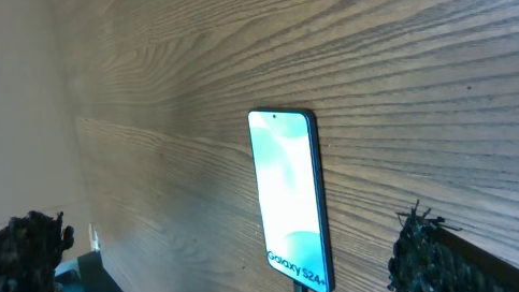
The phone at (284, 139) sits 20 centimeters from the gripper's fingertips.
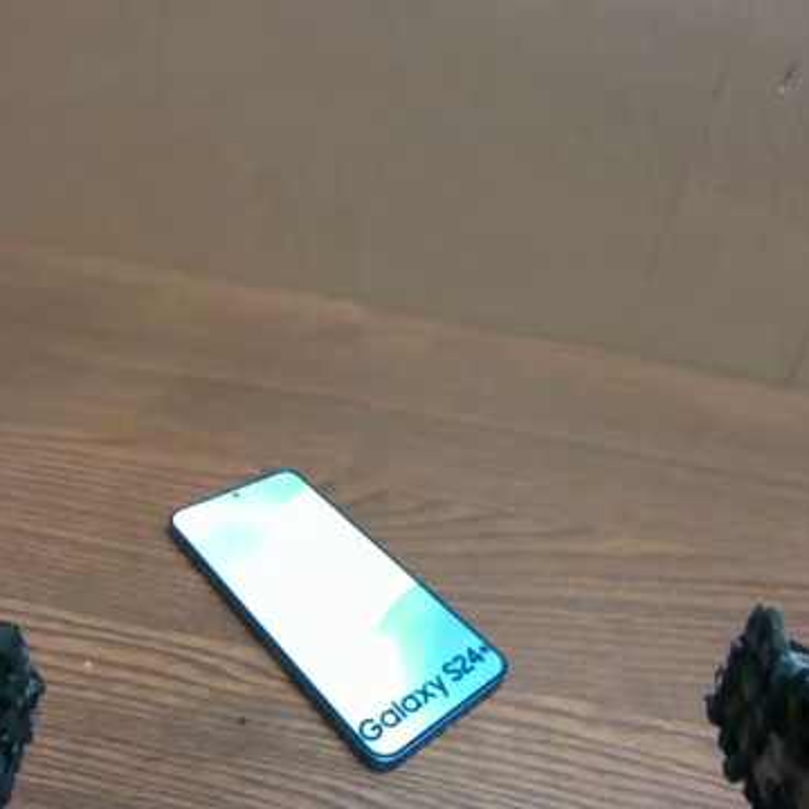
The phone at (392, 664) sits 21 centimeters from the gripper's fingertips.
